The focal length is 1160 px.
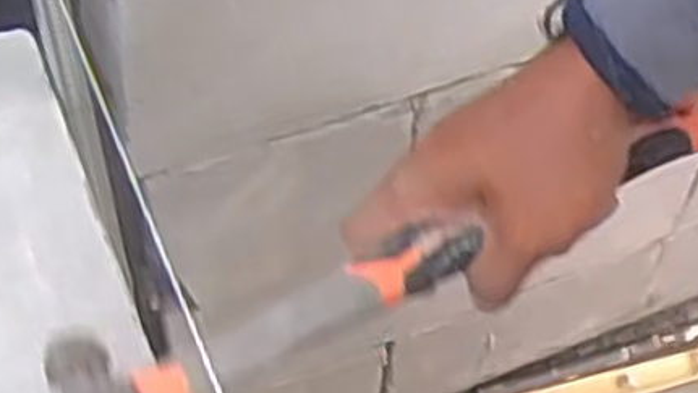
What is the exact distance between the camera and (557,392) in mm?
1504

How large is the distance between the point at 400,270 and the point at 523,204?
0.217 feet

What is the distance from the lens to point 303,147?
3.100ft

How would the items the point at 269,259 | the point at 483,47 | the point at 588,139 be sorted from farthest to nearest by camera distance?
the point at 269,259 > the point at 483,47 > the point at 588,139

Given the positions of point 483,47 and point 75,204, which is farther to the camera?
point 483,47

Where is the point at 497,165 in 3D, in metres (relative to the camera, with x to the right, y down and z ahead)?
(0.062, -0.013, 0.479)

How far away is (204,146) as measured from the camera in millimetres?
885

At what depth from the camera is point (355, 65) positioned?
0.886 meters

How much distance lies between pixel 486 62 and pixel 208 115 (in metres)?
0.241

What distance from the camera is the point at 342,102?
0.918 meters

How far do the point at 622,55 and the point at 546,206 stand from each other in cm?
6.8

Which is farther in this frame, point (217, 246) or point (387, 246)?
point (217, 246)

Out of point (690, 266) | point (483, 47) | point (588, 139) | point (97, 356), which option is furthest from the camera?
point (690, 266)

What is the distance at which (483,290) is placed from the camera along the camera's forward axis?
1.663 feet

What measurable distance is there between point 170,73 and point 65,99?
12.4cm

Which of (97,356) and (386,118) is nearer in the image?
(97,356)

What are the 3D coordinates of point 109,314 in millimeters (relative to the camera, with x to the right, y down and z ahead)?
(-123, 61, 598)

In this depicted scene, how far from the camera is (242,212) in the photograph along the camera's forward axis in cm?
97.6

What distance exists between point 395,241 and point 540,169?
3.08 inches

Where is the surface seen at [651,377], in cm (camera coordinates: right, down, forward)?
(40.4, 24.2, 152.6)

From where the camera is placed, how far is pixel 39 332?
0.589 metres

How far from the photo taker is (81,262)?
0.618 meters

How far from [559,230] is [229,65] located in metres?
0.393
